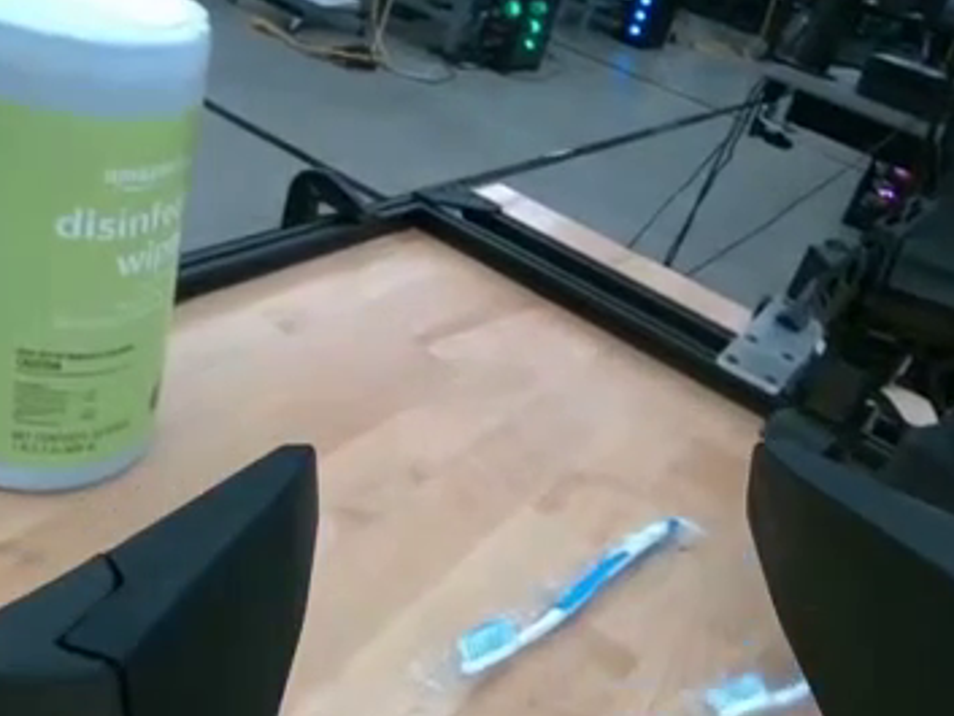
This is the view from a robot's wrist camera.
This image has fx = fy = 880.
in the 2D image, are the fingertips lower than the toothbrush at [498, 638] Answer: No.
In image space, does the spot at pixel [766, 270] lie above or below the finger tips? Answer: Above.
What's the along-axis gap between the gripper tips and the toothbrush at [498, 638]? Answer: Roughly 0.225 metres.
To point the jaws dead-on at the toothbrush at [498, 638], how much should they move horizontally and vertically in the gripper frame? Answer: Right: 0.012 metres, down: 0.214 metres.
